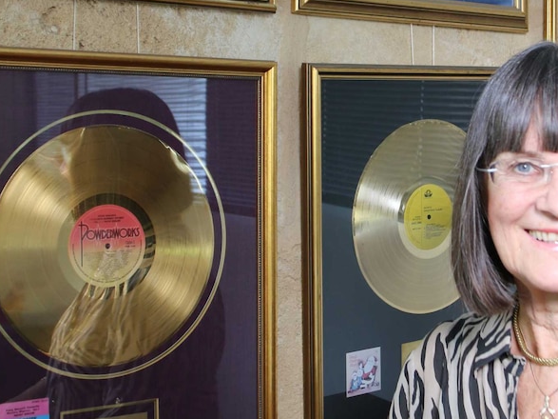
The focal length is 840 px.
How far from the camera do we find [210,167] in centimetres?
132

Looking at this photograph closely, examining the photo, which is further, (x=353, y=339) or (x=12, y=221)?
(x=353, y=339)

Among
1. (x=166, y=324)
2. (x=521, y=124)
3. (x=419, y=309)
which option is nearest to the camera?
(x=521, y=124)

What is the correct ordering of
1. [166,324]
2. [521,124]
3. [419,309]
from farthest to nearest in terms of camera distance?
[419,309]
[166,324]
[521,124]

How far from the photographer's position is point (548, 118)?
1.06 m

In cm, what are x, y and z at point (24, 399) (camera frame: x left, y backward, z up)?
(35, -120, -26)

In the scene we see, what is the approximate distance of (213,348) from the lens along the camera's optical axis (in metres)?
1.34

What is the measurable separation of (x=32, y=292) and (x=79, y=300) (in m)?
0.07

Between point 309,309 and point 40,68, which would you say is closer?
point 40,68

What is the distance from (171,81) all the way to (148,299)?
333mm

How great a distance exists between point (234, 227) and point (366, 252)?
0.91 ft

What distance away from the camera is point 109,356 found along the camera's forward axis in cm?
125

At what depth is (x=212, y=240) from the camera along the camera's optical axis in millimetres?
1334

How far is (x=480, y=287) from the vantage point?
1.25m

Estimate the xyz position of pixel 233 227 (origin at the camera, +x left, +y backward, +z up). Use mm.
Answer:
(73, -1350, -28)

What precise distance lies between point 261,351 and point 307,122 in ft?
1.28

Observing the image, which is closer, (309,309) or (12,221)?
(12,221)

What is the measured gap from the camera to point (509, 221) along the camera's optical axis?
3.64ft

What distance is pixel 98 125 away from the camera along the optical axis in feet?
4.04

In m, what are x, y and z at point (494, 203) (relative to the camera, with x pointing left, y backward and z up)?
(-0.29, -1.13, 0.01)

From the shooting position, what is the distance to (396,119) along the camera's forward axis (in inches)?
59.9

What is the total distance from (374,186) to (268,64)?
0.30 meters

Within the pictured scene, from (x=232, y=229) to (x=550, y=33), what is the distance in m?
0.84
